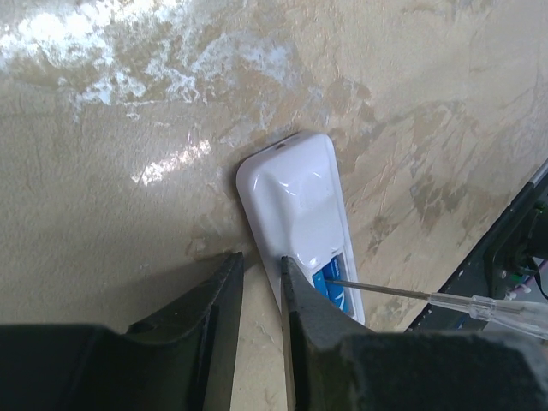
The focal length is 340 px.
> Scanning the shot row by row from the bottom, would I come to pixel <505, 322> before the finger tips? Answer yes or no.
Yes.
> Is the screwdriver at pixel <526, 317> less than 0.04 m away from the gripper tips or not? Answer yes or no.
No.
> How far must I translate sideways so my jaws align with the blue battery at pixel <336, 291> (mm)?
Close to 38 mm to the right.
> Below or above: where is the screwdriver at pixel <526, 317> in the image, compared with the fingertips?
The screwdriver at pixel <526, 317> appears below the fingertips in the image.
